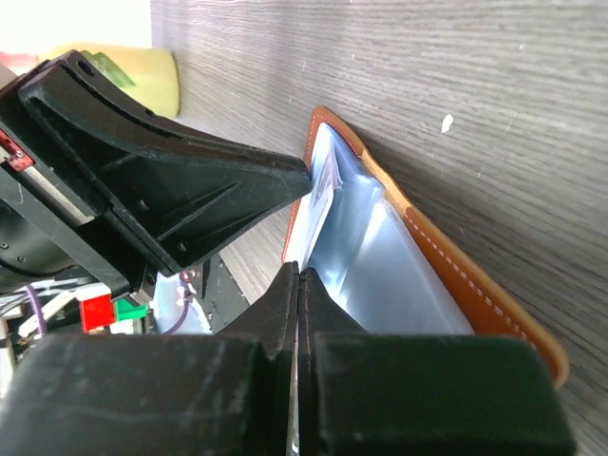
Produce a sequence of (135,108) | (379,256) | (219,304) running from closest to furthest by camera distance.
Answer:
1. (379,256)
2. (135,108)
3. (219,304)

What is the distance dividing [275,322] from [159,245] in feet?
0.344

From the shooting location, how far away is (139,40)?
60.9 cm

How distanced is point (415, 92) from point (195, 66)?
0.304 m

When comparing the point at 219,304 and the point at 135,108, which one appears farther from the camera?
the point at 219,304

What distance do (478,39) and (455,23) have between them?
0.011 m

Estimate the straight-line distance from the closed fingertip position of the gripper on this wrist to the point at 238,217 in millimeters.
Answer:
56

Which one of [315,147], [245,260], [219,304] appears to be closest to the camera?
[315,147]

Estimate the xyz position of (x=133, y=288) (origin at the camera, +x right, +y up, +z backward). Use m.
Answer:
(-0.078, -0.027, -0.167)

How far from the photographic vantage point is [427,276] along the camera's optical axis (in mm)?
119

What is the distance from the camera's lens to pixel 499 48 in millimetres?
107

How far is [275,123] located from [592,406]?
7.99 inches

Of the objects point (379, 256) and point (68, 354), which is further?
point (379, 256)

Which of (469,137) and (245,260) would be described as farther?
(245,260)

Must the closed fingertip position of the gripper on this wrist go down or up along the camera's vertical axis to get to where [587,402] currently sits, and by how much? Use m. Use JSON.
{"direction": "down", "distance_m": 0.028}

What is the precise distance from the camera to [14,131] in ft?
0.399

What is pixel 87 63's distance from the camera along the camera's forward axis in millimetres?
162

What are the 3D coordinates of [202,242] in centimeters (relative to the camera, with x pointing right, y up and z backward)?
(-5.2, -0.8, -19.0)

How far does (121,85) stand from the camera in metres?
0.403

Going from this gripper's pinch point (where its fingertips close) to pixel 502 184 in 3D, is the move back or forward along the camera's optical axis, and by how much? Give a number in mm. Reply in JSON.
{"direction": "back", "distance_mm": 38}

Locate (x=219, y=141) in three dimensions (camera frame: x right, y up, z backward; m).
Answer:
(-0.041, 0.042, -0.180)

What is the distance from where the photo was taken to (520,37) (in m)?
0.102

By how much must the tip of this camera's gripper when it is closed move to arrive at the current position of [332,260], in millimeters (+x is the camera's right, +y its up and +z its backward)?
(14, 4, -6)

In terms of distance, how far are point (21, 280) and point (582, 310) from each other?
0.216 meters

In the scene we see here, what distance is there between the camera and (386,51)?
0.146 m

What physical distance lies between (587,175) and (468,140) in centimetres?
3.6

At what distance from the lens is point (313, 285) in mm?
116
